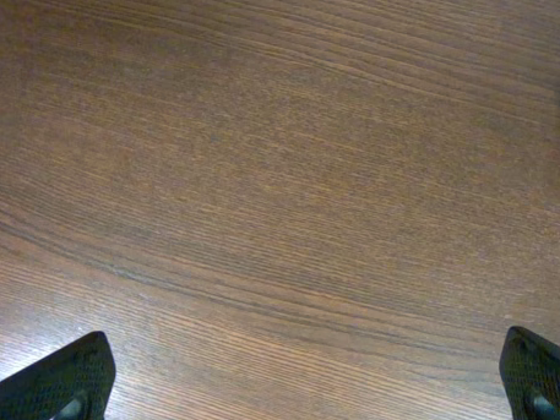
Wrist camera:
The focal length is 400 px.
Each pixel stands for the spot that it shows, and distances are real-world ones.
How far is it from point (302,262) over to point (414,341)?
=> Approx. 8.5 cm.
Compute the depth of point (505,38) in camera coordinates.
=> Approx. 24.0 cm.
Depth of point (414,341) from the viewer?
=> Approx. 23.9 cm.
